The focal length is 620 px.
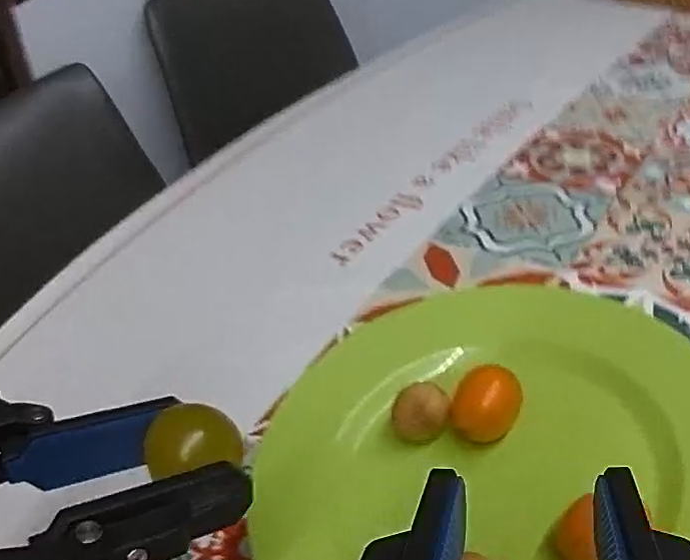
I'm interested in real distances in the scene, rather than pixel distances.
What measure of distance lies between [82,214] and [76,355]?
1.568ft

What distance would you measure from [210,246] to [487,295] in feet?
0.793

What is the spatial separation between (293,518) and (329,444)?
42 millimetres

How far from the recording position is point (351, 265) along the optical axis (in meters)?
0.405

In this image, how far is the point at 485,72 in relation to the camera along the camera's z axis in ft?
2.097

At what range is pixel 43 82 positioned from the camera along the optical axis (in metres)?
0.806

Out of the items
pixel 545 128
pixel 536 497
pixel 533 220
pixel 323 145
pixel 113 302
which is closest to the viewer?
pixel 536 497

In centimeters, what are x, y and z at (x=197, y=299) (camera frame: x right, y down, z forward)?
(-10.4, 1.2, 42.4)

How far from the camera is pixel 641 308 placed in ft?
1.012

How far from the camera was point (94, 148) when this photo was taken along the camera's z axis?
2.755 feet

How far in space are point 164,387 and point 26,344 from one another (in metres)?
0.173

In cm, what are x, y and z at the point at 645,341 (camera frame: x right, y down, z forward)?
(14.1, 2.9, 26.6)

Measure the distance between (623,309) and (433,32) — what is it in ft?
2.067

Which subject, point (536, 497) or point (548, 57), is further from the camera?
point (548, 57)

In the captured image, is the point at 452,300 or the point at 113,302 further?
the point at 113,302

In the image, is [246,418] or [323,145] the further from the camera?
[323,145]

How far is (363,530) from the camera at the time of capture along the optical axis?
24.6 cm

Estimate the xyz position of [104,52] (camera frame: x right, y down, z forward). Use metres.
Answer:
(-0.426, -0.372, 0.940)

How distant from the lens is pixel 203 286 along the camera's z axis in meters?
0.433

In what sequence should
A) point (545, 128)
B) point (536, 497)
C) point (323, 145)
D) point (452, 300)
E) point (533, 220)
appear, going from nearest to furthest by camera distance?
point (536, 497), point (452, 300), point (533, 220), point (545, 128), point (323, 145)

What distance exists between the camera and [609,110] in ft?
1.661

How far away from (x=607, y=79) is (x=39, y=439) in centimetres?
59.3

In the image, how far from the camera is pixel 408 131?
552 mm
